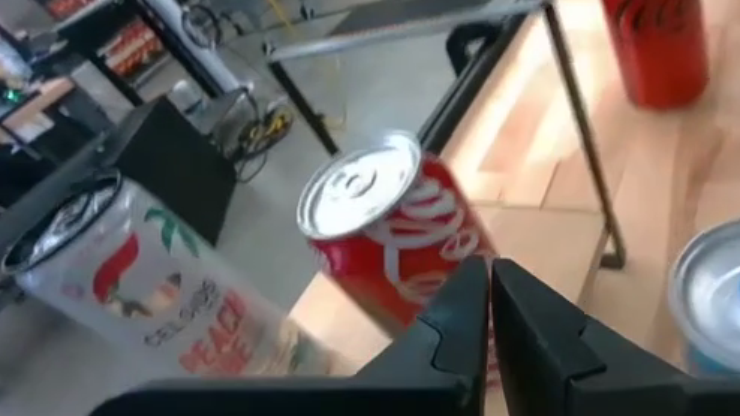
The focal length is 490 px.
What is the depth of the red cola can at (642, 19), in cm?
32.8
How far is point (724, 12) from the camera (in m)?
0.441
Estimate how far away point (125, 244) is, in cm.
19.4
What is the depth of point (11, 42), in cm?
322.9
